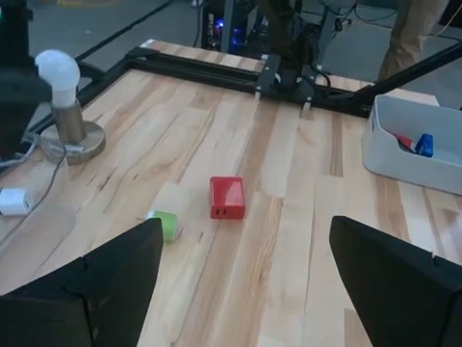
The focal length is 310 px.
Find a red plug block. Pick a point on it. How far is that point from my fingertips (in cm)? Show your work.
Where the fingertips would meet: at (251, 231), depth ≈ 11.0 cm
Red plug block: at (227, 207), depth ≈ 42.2 cm
Forward = object depth − fingertip depth = 42.2 − 11.0 = 31.2 cm
Right of the fingertips ≈ -0.3 cm
Down from the fingertips ≈ 2.2 cm
Straight-line distance = √(forward² + right² + down²) = √(31.2² + (-0.3)² + 2.2²) = 31.3 cm
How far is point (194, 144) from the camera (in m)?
0.558
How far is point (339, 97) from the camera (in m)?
0.679
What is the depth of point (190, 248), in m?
0.396
